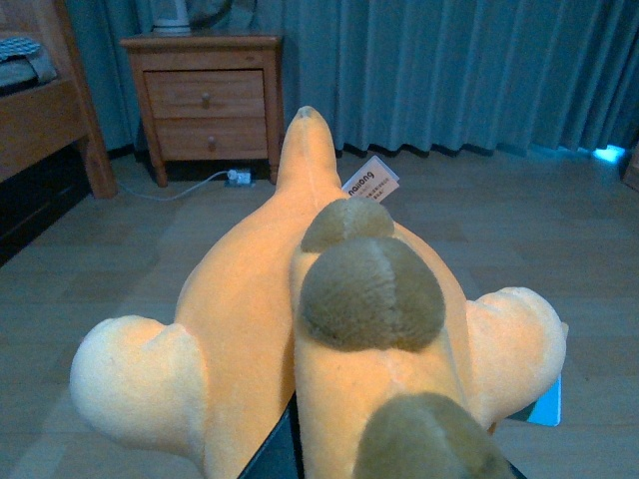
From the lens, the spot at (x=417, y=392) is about 0.06 meters away.
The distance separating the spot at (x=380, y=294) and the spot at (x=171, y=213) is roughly 1.32 meters.
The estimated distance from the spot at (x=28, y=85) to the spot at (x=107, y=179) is 0.35 meters.
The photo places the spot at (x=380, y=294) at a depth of 0.07 meters.
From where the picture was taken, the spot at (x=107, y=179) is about 1.38 meters away.
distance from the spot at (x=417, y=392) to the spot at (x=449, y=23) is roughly 1.66 meters
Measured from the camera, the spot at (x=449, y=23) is 1.43 meters away.
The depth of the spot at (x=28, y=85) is 1.12 meters.
